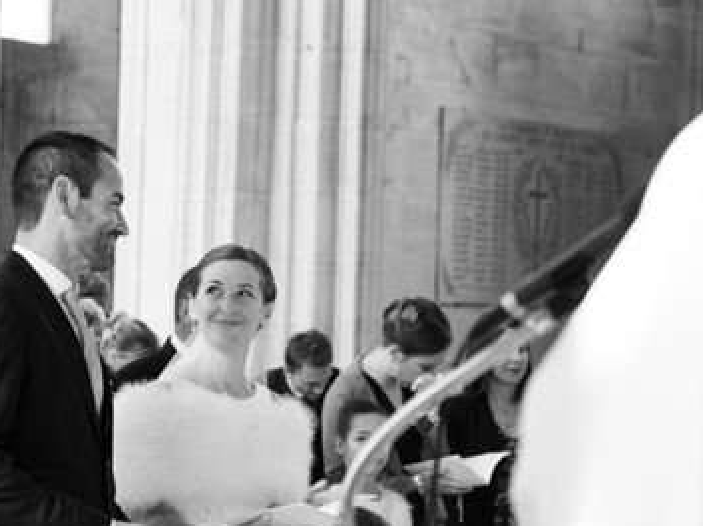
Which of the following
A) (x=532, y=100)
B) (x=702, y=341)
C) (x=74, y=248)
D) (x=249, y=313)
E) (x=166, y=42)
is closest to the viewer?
(x=702, y=341)

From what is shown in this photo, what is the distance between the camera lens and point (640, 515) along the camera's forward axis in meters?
1.63

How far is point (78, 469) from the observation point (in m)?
4.44

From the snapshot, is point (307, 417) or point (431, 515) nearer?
point (431, 515)

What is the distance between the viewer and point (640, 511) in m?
1.63

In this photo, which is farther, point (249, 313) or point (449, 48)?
point (449, 48)

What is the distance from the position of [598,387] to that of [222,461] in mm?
3819

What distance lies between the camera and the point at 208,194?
1136 centimetres

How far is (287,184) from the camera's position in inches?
462

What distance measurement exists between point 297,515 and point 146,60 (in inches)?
259

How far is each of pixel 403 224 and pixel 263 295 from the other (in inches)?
274

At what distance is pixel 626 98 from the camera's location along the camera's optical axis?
14.6 m

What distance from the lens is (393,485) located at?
6.77 metres

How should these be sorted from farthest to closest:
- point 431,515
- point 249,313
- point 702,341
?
point 249,313, point 431,515, point 702,341

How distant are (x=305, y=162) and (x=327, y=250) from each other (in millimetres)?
474

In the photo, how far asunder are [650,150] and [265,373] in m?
5.17

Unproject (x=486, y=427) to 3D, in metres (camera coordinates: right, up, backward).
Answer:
(0.43, -0.52, -7.28)

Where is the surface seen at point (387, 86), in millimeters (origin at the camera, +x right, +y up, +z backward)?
(194, 955, -12378)

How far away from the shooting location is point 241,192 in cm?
1149

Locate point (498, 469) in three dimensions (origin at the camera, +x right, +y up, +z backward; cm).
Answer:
(46, -64, -711)

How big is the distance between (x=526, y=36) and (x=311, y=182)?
95.4 inches

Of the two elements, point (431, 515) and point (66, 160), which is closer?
point (431, 515)

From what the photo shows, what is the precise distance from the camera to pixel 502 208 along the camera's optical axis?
1355 cm
